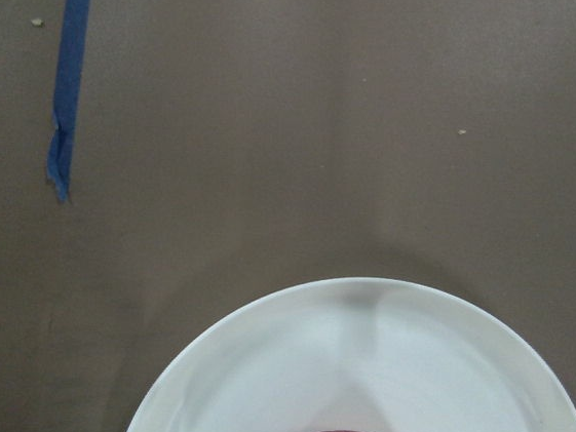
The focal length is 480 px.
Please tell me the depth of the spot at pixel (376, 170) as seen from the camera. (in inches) 7.7 inches.
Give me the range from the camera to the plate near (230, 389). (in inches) 7.4 inches.
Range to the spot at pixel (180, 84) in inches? 7.7 inches.
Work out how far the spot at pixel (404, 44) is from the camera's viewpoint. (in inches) 7.7 inches.
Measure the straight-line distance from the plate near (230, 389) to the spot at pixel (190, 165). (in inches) 3.6 inches.
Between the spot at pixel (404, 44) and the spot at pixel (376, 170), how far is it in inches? 2.1 inches.
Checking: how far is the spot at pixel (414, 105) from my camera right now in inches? 7.7 inches.
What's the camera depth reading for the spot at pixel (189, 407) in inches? 7.3 inches.
